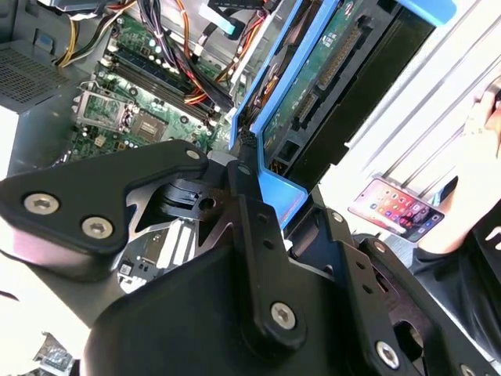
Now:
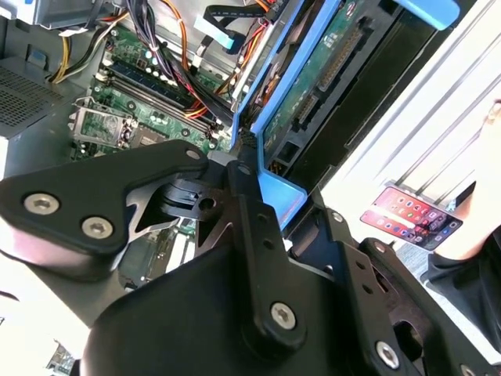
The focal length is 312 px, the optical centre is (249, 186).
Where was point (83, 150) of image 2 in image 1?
[85, 132]
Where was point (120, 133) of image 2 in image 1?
[122, 118]
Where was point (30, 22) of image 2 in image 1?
[48, 3]
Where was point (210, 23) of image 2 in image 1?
[215, 11]
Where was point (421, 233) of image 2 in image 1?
[405, 225]
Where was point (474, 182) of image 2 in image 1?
[456, 177]
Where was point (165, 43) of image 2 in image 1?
[169, 31]
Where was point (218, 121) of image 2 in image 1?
[216, 108]
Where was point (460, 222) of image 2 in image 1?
[442, 216]
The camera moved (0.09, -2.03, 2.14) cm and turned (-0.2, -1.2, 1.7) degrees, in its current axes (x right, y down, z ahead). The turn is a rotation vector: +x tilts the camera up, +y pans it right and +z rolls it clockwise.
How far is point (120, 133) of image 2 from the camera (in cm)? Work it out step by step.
In image 1: (122, 118)
Lens distortion: small
Without the rotation = (122, 118) rotated by (0.2, 1.2, -1.7) degrees = (128, 121)
Parallax in y = 121 - 133 = -12 px
Pixels from centre = 121 - 186 = -65 px
Depth = (focal length * move down - pixels from centre * move ahead) / parallax = (312 * (-2.03) - (-65) * 2.14) / (-12) = (-633.36 - (-139.1)) / (-12) = -494.26 / (-12) = 41.2 cm
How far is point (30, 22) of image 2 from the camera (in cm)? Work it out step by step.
In image 1: (48, 3)
Lens distortion: small
Without the rotation = (48, 3) rotated by (0.2, 1.2, -1.7) degrees = (51, 10)
Parallax in x = 51 - 30 = 21 px
Pixels from centre = 51 - 249 = -198 px
Depth = (focal length * move right - pixels from centre * move ahead) / parallax = (312 * 0.09 - (-198) * 2.14) / 21 = (28.08 - (-423.72)) / 21 = 451.8 / 21 = 21.5 cm
